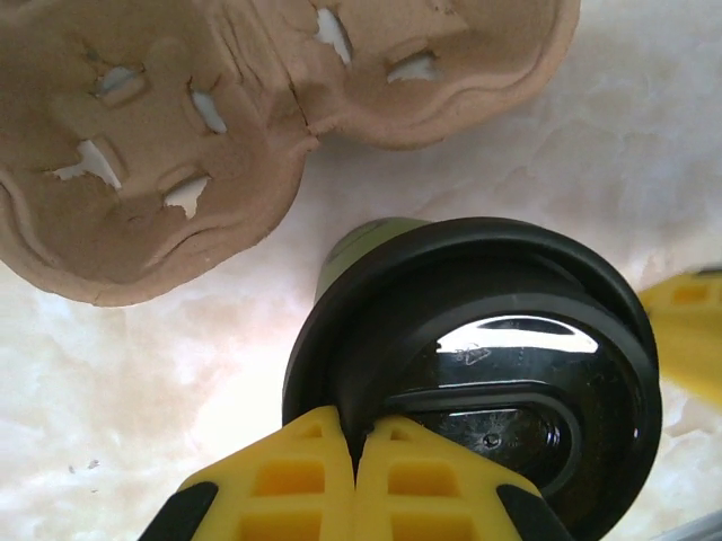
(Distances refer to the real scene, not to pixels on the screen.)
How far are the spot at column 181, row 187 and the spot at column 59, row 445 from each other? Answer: 0.130 m.
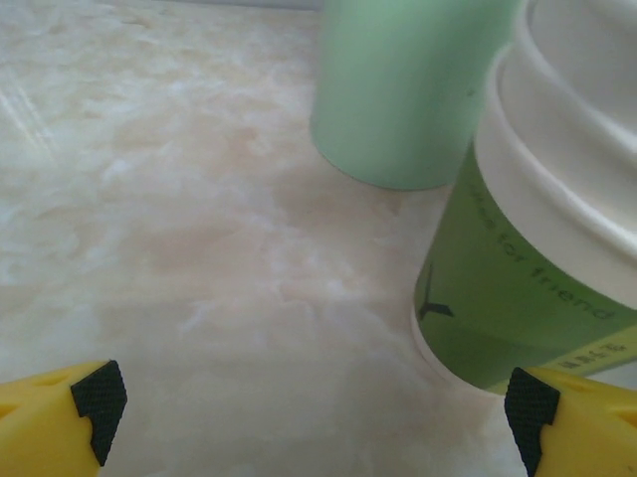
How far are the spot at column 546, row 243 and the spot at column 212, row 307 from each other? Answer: 0.133 m.
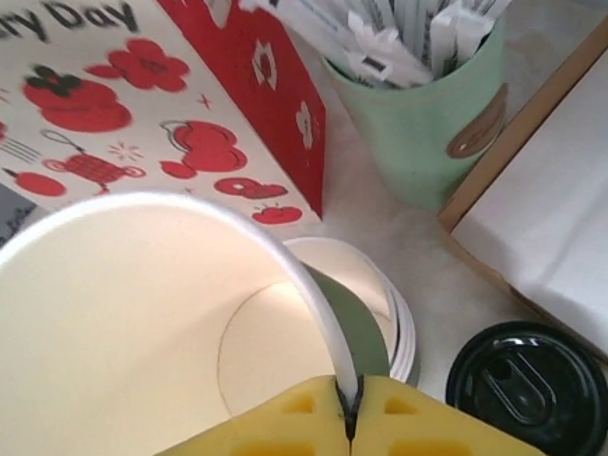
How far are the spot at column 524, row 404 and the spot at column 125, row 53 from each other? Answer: 0.299 m.
